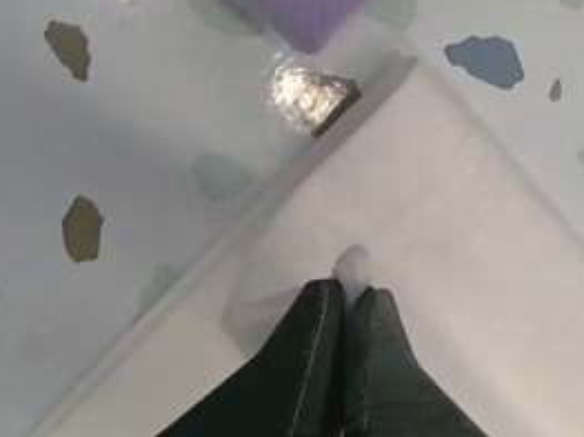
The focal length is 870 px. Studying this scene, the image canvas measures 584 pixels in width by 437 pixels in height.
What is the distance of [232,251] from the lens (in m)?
0.196

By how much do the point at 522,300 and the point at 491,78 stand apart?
5.5 centimetres

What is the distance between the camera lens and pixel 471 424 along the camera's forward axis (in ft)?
0.289

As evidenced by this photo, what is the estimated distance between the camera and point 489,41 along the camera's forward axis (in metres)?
0.194

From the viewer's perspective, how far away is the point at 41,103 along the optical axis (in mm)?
184

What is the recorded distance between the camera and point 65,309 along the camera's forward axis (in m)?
0.192

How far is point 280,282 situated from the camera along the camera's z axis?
0.200 meters

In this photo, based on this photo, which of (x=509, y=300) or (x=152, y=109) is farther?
(x=509, y=300)

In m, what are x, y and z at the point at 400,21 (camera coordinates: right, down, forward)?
(0.025, -0.044, 0.190)

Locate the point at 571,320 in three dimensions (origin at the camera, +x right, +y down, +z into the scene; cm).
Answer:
(6.9, 2.5, 21.0)

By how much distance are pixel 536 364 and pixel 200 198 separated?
92 mm

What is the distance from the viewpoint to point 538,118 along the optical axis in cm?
19.9

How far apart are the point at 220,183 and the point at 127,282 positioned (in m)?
0.029

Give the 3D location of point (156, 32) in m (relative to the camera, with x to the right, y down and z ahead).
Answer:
(-0.028, -0.039, 0.184)

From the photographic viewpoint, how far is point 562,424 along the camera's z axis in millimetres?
215

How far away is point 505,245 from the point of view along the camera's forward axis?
0.671 feet

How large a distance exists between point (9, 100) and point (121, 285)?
1.76 inches

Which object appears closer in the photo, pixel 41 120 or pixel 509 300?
pixel 41 120

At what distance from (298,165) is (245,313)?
0.118ft

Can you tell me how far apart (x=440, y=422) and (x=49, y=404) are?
12.8 cm
